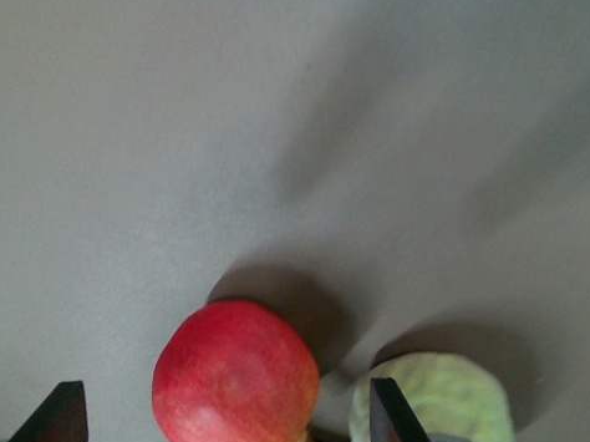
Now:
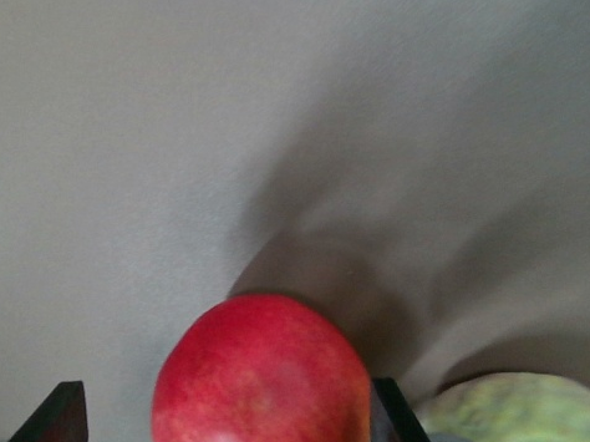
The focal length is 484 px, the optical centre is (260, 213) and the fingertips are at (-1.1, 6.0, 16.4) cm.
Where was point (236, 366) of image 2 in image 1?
[212, 359]
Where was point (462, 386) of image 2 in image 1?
[385, 364]
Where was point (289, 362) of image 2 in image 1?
[250, 355]
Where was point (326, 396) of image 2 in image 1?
[278, 377]
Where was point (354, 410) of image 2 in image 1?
[299, 386]
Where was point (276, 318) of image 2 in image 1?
[242, 321]
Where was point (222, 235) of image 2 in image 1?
[202, 254]
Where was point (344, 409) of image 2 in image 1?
[291, 385]
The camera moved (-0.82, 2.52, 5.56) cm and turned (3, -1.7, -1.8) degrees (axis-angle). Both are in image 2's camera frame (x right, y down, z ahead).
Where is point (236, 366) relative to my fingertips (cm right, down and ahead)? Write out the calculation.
Same point in image 1: (212, 359)
Lens distortion: small
Without the rotation = (212, 359) rotated by (-3, 1.7, 1.8) degrees = (221, 385)
Disparity in y = 385 - 366 = 19 px
Pixels from centre = 385 - 213 = 172 px
Depth = (focal length × move down - pixels from centre × move ahead) / disparity = (484 × 2.52 - 172 × 5.56) / 19 = (1219.68 - 956.32) / 19 = 263.36 / 19 = 13.9 cm
Right of the camera = (x - centre x) × depth / focal length = (236 - 260) × 13.9 / 484 = -0.7 cm
Down from the camera = (y - centre y) × depth / focal length = (366 - 213) × 13.9 / 484 = 4.4 cm
Offset = (right, down, depth) - fingertips = (-0.7, 4.4, 13.9) - (-1.1, 6.0, 16.4) = (0.4, -1.6, -2.5) cm
Between the fingers? no
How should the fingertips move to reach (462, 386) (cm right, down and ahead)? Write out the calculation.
Same point in image 1: (385, 364)
Lens distortion: small
Without the rotation = (385, 364) rotated by (-3, 1.7, 1.8) degrees = (398, 398)
Disparity in x = 398 - 462 = -64 px
Pixels from centre = 398 - 260 = 138 px
Depth = (focal length × move right - pixels from centre × move ahead) / disparity = (484 × (-0.82) - 138 × 5.56) / (-64) = (-396.88 - 767.28) / (-64) = -1164.16 / (-64) = 18.2 cm
Right of the camera = (x - centre x) × depth / focal length = (462 - 260) × 18.2 / 484 = 7.6 cm
Down from the camera = (y - centre y) × depth / focal length = (386 - 213) × 18.2 / 484 = 6.5 cm
Offset = (right, down, depth) - fingertips = (7.6, 6.5, 18.2) - (-1.1, 6.0, 16.4) = (8.7, 0.5, 1.8) cm
Between the fingers? no
